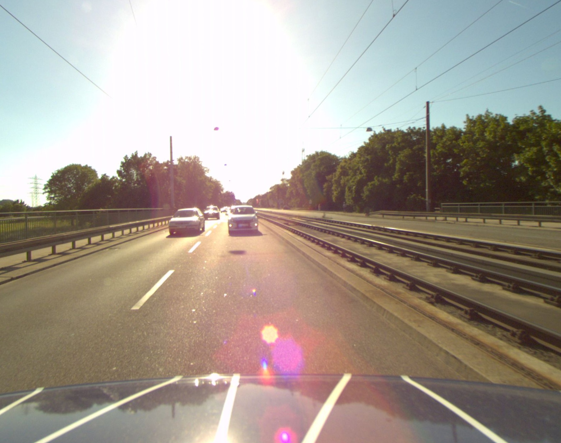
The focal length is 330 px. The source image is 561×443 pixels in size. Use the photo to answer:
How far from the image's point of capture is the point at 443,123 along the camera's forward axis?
43929 mm

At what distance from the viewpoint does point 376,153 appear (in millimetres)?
51274

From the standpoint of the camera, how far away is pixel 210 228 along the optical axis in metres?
22.3

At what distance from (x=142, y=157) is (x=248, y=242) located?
44.7 m

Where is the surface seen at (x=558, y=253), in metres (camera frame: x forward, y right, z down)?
(9.78, 7.18, 0.83)

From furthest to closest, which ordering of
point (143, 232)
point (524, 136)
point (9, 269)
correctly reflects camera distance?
1. point (524, 136)
2. point (143, 232)
3. point (9, 269)

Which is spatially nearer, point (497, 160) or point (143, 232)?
point (143, 232)

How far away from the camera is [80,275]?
7.84m

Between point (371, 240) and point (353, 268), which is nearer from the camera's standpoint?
point (353, 268)

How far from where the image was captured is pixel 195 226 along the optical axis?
1754cm

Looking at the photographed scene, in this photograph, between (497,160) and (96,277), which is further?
(497,160)

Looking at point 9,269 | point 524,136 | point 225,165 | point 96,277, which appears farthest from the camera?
point 225,165

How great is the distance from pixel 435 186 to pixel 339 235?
32.2 m

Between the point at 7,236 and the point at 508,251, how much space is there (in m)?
17.4

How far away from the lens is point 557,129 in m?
24.2

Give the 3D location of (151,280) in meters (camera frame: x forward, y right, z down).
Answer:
(7.27, -3.02, 1.36)

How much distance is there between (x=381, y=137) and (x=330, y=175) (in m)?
26.6

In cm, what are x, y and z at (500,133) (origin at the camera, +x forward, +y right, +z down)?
(3132, 1879, -771)

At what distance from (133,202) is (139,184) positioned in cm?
688

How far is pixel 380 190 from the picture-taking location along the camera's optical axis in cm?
4662

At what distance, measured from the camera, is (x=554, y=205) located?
24813mm

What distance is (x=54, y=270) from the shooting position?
27.6ft

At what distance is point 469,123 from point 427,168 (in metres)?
6.27
